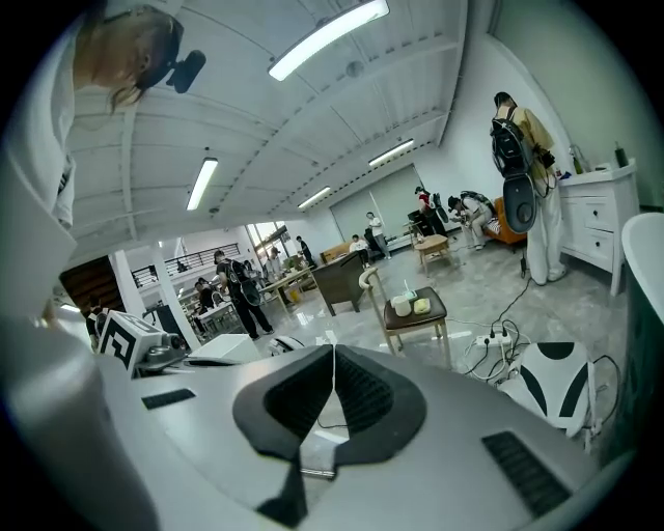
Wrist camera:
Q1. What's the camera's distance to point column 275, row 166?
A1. Somewhere near 273.4 cm.

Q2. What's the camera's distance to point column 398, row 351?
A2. Somewhere near 109.3 cm.

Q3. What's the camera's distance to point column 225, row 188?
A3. Somewhere near 258.6 cm.

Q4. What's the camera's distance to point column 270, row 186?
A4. Somewhere near 336.2 cm.

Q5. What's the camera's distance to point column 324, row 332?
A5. Somewhere near 191.8 cm.

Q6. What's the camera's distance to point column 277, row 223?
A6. Somewhere near 439.9 cm.

